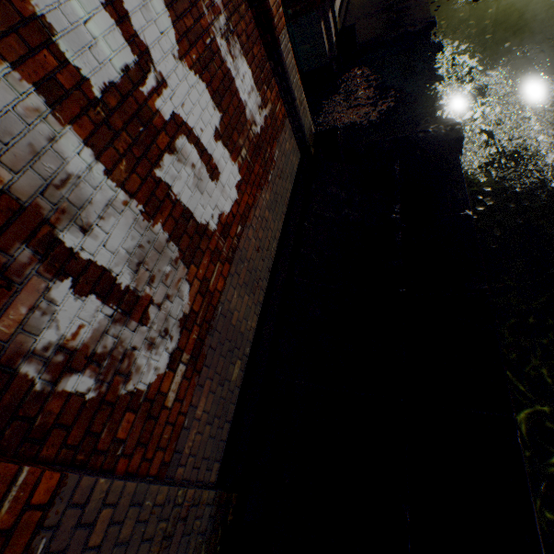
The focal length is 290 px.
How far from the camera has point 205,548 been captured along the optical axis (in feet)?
6.49

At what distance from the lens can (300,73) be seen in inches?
307

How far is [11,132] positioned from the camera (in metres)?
1.26

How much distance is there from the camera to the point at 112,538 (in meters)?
1.36

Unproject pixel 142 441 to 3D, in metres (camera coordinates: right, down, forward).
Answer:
(-0.84, 1.02, 1.78)

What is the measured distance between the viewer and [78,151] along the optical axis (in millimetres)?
1523

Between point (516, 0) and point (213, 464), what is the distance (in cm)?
2364

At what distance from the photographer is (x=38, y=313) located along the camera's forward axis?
1307mm

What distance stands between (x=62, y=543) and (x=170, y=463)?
85 centimetres

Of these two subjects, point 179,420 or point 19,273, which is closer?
point 19,273

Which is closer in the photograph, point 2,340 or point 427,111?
point 2,340

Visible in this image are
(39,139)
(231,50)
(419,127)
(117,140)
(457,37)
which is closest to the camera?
(39,139)

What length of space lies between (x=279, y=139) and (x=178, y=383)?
3414 mm

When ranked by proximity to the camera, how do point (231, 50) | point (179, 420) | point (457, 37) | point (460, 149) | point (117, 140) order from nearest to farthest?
point (117, 140) < point (179, 420) < point (231, 50) < point (460, 149) < point (457, 37)

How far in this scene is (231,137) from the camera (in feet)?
9.64

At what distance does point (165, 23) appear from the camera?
2170 mm

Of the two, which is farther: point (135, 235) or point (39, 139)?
point (135, 235)

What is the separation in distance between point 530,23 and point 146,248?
66.5 feet

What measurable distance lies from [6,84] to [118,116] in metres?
0.56

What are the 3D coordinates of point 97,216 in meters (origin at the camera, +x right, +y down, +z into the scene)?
(-0.99, -0.33, 1.60)

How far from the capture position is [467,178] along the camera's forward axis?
34.9 feet

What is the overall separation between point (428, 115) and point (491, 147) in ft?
26.3

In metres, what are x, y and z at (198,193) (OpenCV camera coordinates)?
(-0.65, -0.68, 2.41)
